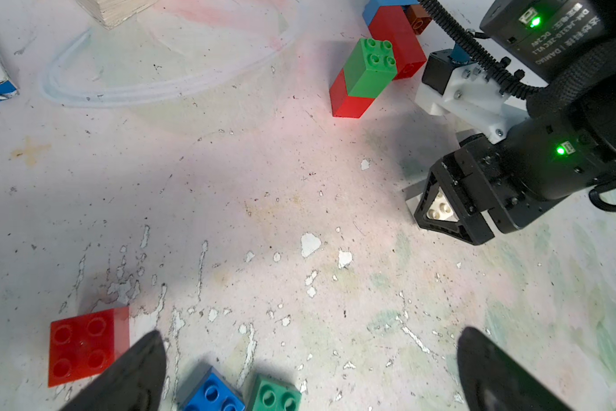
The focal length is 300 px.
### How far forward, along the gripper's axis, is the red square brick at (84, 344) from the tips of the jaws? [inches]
1.9 inches

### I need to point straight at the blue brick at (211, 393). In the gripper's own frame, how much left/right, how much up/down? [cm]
left 6.6 centimetres, then down 12.9 centimetres

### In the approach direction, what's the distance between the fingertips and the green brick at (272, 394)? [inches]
2.1 inches

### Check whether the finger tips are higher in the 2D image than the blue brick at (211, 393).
yes

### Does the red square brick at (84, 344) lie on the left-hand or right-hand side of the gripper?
left

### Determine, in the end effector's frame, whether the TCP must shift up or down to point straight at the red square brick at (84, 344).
down

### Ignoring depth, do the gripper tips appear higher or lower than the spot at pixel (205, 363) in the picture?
higher

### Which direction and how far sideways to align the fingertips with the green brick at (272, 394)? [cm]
left 2.7 centimetres

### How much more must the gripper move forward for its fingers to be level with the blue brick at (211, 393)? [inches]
2.0 inches

